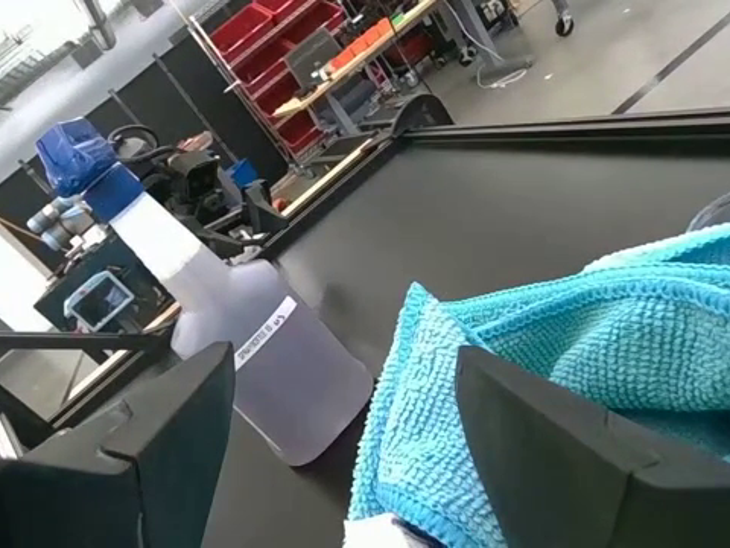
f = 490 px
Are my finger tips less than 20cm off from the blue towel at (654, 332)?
Yes

